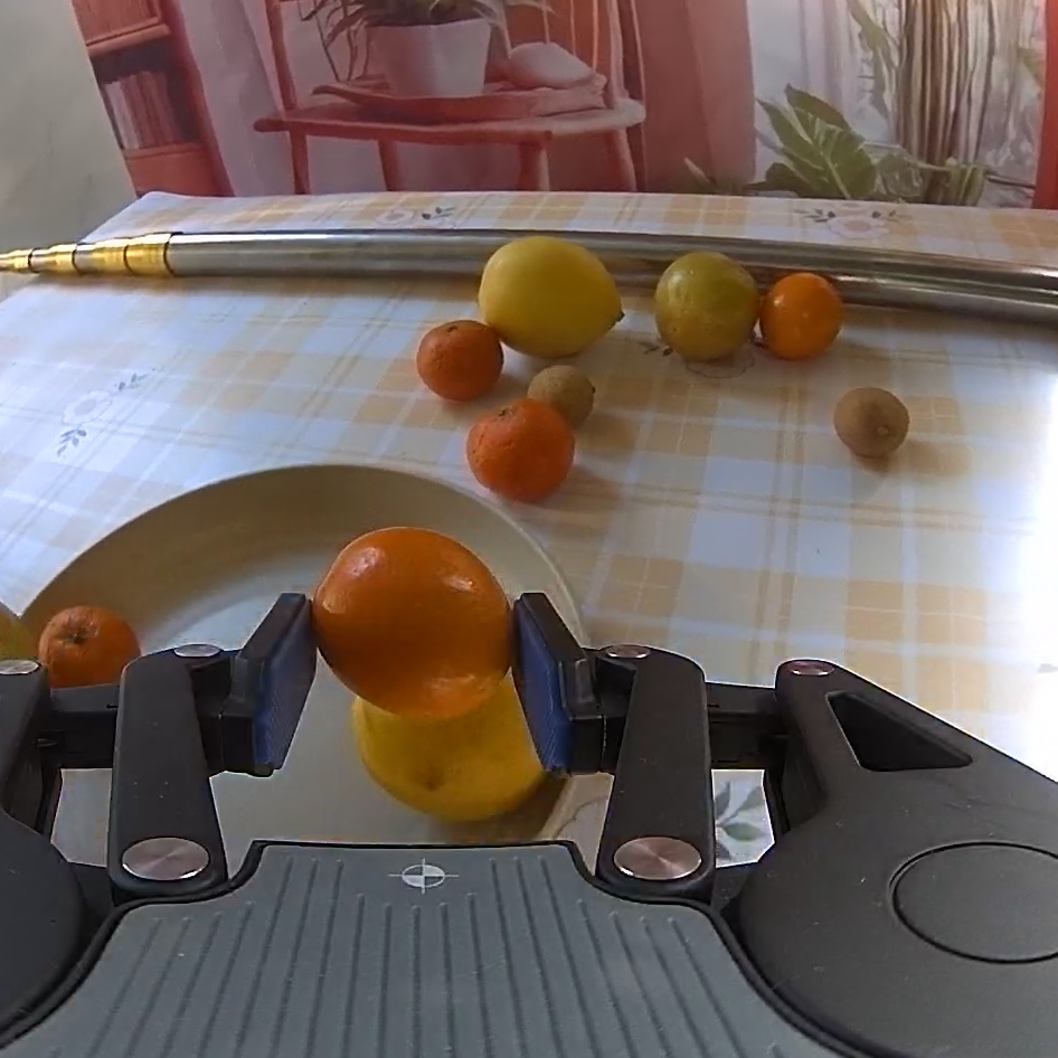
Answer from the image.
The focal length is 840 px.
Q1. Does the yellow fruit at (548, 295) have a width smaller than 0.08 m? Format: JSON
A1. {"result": true}

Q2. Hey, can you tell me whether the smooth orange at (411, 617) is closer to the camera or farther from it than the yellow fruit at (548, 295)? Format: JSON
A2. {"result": "closer"}

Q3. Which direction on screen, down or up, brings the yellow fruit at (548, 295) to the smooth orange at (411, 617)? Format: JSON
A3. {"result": "down"}

